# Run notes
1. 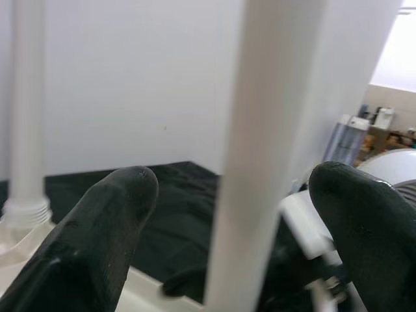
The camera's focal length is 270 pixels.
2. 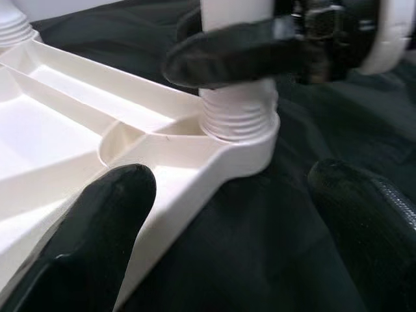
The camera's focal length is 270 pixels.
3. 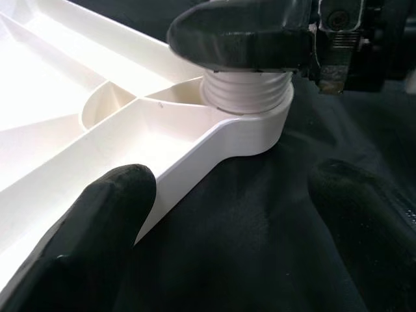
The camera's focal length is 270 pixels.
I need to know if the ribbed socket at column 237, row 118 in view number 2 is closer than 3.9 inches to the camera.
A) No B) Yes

A) No

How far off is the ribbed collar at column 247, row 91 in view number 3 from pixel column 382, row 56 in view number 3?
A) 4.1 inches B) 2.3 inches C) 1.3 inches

B) 2.3 inches

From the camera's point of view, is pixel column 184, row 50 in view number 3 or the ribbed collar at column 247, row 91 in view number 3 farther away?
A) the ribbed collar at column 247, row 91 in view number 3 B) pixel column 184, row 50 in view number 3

A) the ribbed collar at column 247, row 91 in view number 3

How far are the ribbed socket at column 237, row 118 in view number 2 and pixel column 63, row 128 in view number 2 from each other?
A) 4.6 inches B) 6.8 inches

B) 6.8 inches

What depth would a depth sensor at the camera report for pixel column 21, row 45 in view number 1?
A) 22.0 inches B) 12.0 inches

B) 12.0 inches

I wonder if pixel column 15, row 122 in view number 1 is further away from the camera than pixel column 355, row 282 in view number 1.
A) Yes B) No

A) Yes

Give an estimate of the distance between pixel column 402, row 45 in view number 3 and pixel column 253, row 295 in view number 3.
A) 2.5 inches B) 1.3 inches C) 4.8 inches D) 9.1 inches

C) 4.8 inches

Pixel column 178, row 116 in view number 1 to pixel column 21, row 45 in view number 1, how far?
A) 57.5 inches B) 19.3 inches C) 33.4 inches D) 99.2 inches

B) 19.3 inches

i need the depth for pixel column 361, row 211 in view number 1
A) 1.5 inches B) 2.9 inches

B) 2.9 inches

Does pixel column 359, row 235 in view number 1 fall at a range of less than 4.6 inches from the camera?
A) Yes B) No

A) Yes

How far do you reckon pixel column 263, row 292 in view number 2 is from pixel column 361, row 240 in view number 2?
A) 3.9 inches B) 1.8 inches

A) 3.9 inches

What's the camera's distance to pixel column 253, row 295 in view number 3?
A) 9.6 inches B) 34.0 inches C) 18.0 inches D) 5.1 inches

D) 5.1 inches

